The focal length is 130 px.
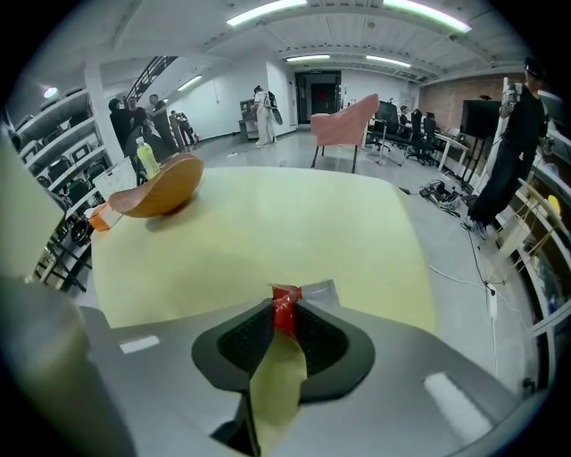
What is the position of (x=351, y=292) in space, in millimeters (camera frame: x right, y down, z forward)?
(62, 56, 114)

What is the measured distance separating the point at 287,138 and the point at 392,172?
2966mm

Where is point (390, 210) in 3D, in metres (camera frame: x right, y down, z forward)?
(0.176, -0.038, 0.194)

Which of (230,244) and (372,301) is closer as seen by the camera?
(372,301)

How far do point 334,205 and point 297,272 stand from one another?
0.13 metres

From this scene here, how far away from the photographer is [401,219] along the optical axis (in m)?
0.18

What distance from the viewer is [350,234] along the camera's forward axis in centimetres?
16.4

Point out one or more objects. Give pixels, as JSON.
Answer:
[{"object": "red packet", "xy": [284, 299]}]

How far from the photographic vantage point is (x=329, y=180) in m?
0.27

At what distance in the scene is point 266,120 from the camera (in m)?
2.68

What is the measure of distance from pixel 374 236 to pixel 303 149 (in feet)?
8.59

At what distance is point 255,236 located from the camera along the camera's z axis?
0.572 feet

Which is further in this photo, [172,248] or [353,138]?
[353,138]

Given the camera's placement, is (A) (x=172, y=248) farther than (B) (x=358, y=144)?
No

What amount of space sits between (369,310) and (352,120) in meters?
1.63

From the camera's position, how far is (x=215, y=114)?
3.38 meters

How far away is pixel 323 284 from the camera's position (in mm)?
120

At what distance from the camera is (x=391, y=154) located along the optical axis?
82.81 inches
